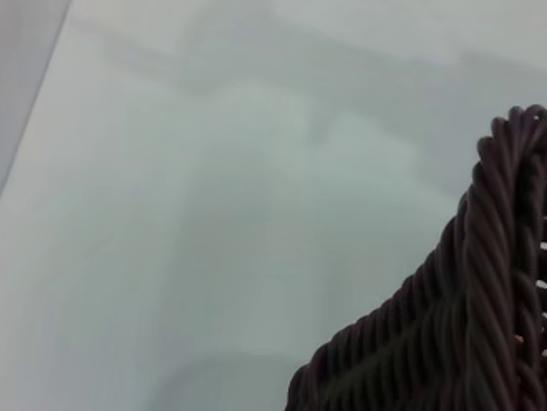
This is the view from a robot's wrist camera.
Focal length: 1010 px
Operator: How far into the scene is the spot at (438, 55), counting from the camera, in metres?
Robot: It's about 0.568 m away.
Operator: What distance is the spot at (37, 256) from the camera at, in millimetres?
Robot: Maybe 463 mm.
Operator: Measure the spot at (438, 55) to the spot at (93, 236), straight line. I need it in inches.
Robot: About 8.7 in apart.
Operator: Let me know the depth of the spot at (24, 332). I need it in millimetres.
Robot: The spot at (24, 332) sits about 439 mm away.
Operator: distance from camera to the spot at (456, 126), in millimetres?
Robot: Estimated at 540 mm.
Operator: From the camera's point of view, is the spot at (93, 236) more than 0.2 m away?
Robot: Yes
